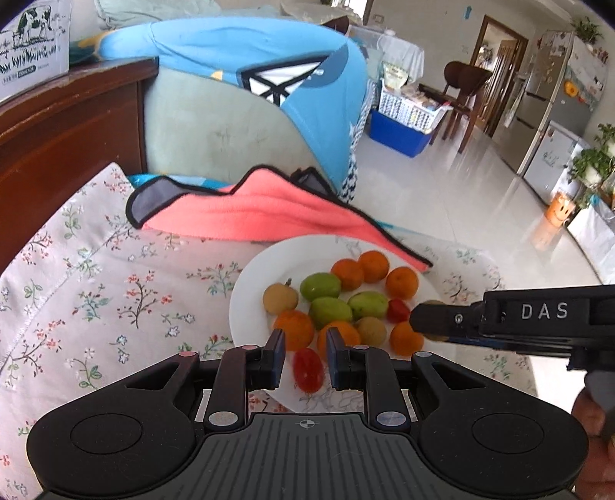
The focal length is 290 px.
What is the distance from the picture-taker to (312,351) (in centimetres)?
20.2

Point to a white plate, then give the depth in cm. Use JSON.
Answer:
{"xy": [250, 285], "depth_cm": 24.6}

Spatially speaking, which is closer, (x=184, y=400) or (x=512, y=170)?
(x=184, y=400)

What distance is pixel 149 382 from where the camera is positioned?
7.5 cm

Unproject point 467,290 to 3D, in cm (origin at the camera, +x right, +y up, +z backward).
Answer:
(19.9, -3.1, -32.0)

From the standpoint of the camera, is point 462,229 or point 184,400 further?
point 462,229

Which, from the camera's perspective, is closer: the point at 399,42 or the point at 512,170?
the point at 399,42

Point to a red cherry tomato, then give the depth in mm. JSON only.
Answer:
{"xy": [308, 370], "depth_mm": 187}

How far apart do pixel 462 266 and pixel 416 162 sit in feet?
4.68

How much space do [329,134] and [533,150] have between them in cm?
288.4

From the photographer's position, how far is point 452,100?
1742 millimetres

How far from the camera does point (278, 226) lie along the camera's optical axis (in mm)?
309

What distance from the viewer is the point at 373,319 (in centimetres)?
22.4

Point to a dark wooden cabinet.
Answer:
(58, 127)

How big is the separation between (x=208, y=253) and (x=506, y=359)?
345 millimetres

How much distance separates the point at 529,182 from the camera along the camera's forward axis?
206.6cm

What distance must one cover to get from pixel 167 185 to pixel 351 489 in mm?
337

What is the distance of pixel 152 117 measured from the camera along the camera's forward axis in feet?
1.14

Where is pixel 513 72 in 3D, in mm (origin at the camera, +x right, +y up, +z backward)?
(3072, 2907, -2702)

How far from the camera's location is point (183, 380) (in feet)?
0.25
